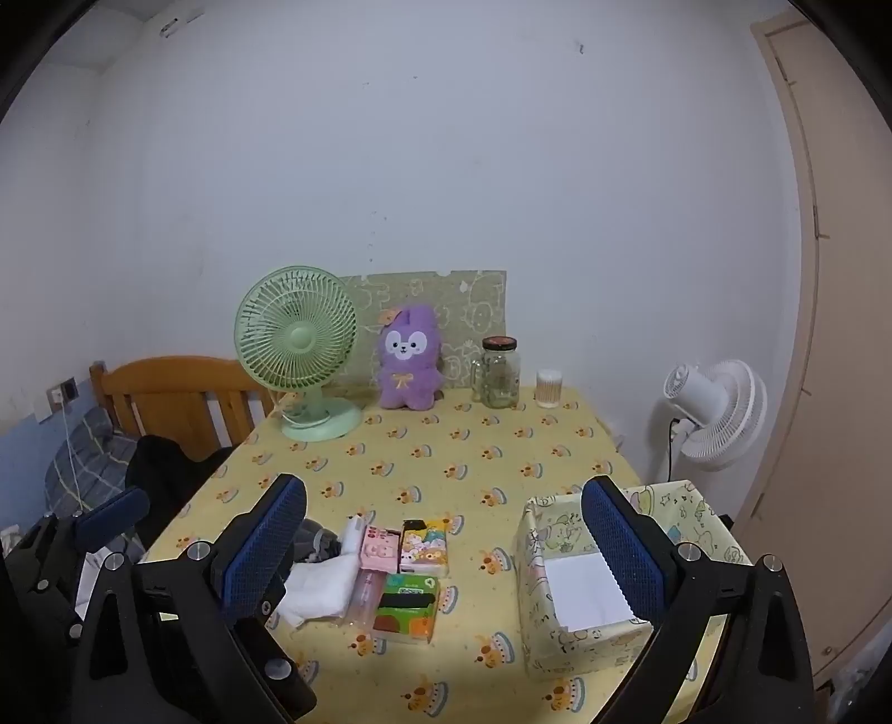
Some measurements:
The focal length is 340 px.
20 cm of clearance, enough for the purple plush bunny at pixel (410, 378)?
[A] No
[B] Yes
[B]
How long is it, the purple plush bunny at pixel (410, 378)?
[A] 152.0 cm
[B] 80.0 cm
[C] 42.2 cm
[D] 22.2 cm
[D]
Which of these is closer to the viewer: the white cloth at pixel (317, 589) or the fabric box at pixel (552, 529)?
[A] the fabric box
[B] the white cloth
[B]
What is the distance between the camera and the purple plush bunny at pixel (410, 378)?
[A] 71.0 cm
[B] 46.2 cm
[A]
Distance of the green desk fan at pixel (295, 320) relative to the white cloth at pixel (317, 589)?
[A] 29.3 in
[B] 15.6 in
[B]
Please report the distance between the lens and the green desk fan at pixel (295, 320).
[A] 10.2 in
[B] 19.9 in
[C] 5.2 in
[B]
